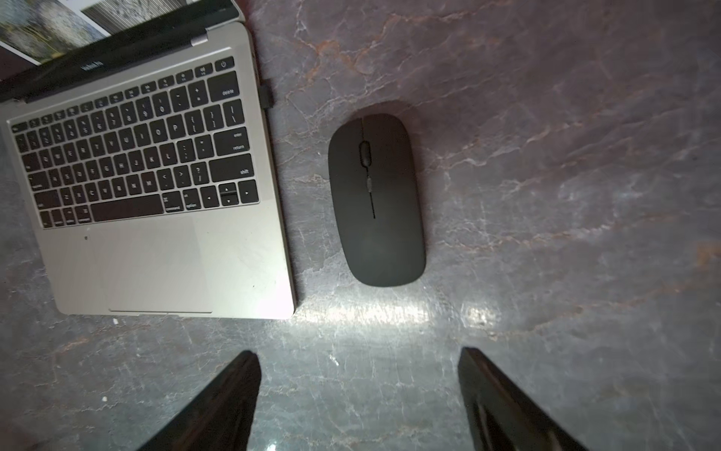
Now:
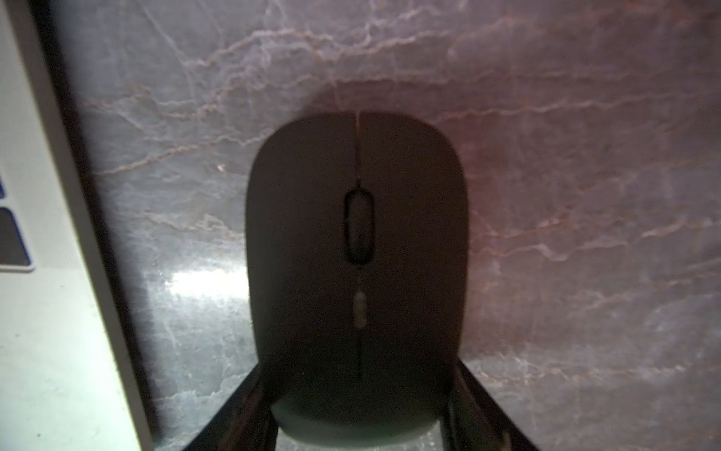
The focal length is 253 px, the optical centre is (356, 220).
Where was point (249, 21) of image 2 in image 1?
[325, 98]
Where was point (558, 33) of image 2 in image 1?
[441, 65]
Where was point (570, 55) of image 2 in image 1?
[450, 71]
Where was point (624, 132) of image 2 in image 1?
[490, 94]
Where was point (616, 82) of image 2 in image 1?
[476, 75]
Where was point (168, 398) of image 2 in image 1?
[301, 273]
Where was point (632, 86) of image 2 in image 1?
[485, 74]
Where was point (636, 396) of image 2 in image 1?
[581, 253]
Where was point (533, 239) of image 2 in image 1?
[462, 156]
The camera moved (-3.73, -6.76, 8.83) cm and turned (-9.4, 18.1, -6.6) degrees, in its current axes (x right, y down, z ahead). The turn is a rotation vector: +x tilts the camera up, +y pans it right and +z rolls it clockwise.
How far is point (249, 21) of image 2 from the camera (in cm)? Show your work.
In image 1: (325, 98)
Lens distortion: small, but non-square pixels can throw off triangulation
Depth by eye ~ 6.3 cm
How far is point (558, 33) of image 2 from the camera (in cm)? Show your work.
In image 1: (441, 65)
Lens distortion: small, but non-square pixels can throw off triangulation
Depth by eye ~ 6.6 cm
